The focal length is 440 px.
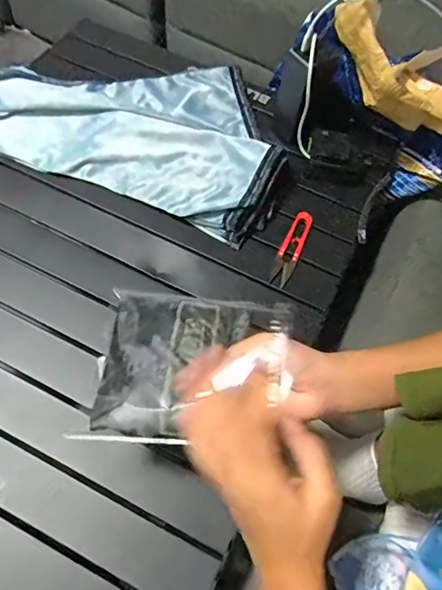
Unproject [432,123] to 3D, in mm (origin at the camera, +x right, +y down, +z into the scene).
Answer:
(295, -240, 617)

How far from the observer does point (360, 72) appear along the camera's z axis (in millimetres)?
606

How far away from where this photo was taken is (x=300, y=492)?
273mm

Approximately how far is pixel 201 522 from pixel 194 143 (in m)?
0.476

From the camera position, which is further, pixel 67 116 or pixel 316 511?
pixel 67 116

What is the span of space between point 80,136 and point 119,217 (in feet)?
0.488

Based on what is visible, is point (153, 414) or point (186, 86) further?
point (186, 86)

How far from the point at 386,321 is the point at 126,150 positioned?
45.2 cm

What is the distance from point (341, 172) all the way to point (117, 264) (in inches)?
13.51

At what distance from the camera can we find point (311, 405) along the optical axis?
1.130 feet

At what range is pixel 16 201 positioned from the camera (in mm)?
592

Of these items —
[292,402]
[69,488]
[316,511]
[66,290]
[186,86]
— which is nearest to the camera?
[316,511]

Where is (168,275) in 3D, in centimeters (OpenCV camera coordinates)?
(-6.7, -2.4, 56.2)

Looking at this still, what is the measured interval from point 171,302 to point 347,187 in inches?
14.30

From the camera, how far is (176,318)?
1.252 ft

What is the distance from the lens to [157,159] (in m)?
0.613

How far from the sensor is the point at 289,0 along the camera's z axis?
103.1 cm

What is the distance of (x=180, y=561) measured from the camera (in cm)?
41.3

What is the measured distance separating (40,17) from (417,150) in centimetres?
121.8

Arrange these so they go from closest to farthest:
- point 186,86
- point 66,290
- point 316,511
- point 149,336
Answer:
point 316,511 < point 149,336 < point 66,290 < point 186,86

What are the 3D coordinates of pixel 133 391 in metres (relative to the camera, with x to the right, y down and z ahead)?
(-0.071, 0.078, 0.358)

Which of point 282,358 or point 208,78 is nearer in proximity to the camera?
point 282,358

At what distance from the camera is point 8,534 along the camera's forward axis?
0.414 meters
